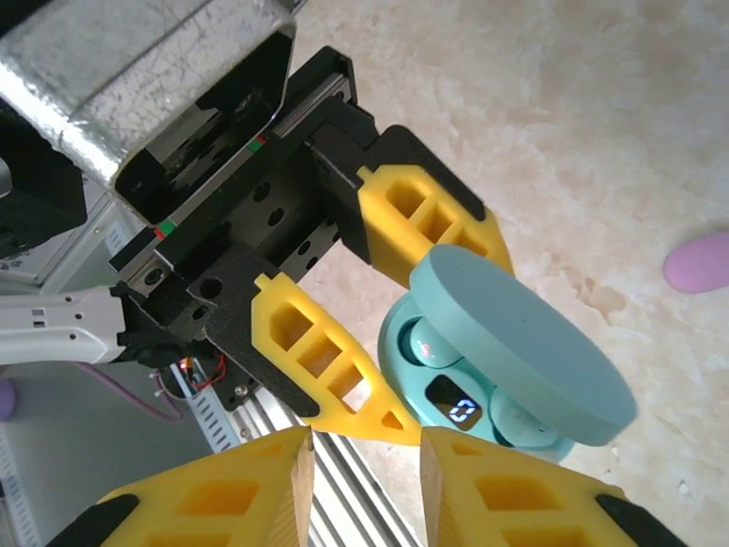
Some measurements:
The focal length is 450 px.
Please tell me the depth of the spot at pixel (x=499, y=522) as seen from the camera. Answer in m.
0.058 metres

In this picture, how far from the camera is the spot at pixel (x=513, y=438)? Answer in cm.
11.3 centimetres

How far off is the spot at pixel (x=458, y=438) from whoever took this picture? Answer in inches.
3.3 inches

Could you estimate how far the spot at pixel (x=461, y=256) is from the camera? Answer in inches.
4.5 inches

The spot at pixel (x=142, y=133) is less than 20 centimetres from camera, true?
yes

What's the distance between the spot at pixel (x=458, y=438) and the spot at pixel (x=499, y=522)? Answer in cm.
2.5 centimetres

